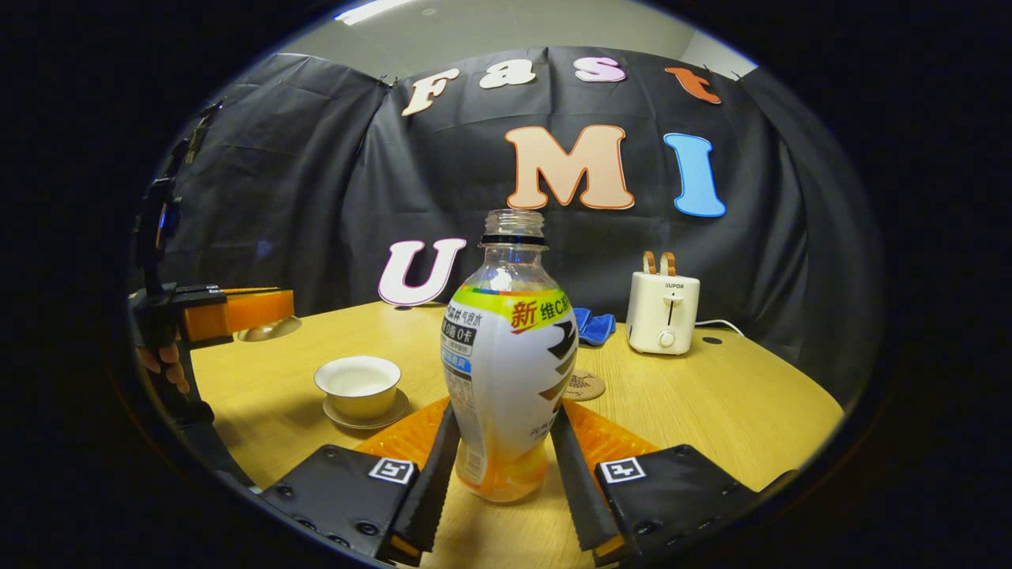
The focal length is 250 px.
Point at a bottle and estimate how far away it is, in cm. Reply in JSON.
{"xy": [511, 337], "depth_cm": 9.4}
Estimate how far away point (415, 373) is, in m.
0.360
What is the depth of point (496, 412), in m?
0.100
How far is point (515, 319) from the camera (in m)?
0.095
